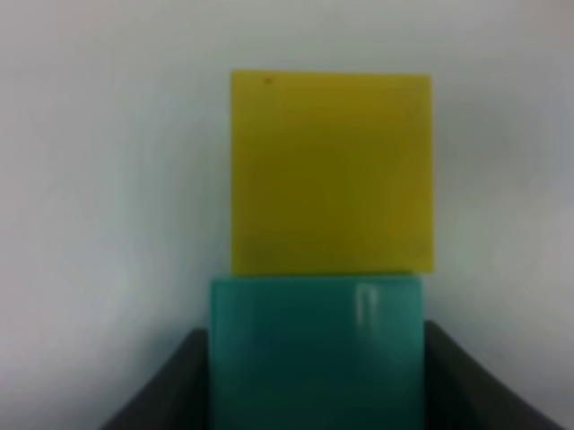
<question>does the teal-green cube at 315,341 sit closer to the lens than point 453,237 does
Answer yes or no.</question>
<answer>Yes.</answer>
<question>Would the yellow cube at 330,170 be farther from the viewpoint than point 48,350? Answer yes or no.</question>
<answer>No.</answer>
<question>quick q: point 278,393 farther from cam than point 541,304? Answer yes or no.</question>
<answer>No.</answer>
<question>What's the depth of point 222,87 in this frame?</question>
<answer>140 mm.</answer>
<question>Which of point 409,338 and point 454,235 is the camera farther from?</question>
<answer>Point 454,235.</answer>
